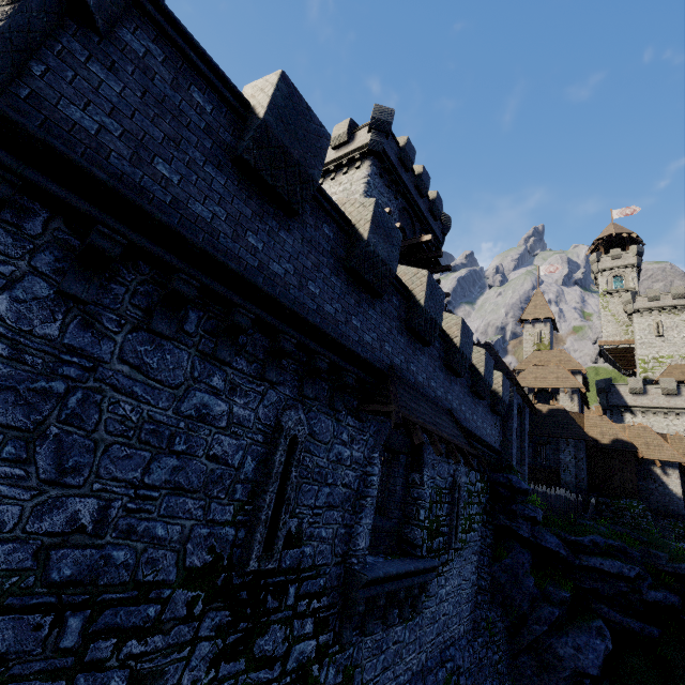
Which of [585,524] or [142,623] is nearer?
[142,623]

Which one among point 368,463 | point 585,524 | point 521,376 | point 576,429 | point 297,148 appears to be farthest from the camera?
point 521,376

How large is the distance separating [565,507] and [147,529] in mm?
26832

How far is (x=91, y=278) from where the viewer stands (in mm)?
3979

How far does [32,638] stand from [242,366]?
12.2ft

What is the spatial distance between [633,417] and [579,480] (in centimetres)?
2370

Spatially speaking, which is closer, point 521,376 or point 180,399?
point 180,399

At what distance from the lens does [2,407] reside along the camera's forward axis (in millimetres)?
3395

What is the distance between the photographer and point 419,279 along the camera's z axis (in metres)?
9.90

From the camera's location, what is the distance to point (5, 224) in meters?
3.49

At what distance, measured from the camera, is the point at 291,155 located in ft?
18.4

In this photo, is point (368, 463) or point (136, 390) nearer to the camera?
point (136, 390)

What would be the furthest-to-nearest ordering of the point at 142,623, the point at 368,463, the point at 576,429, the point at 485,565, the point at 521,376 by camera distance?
the point at 521,376 > the point at 576,429 > the point at 485,565 > the point at 368,463 > the point at 142,623

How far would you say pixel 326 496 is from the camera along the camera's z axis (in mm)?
7164

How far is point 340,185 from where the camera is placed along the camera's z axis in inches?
842

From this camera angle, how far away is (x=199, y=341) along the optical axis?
201 inches

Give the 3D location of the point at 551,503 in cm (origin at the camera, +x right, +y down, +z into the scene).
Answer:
(1383, 1065, 2264)

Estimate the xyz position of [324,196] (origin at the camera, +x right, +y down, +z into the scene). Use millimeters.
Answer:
(-366, -3029, 7102)

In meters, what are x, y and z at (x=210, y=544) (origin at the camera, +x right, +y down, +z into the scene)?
(-1.95, 2.97, 5.05)

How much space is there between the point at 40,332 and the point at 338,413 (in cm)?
535

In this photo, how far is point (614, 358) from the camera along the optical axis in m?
52.6

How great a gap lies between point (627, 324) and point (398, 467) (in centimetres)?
6016

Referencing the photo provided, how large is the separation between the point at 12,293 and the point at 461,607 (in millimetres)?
16064
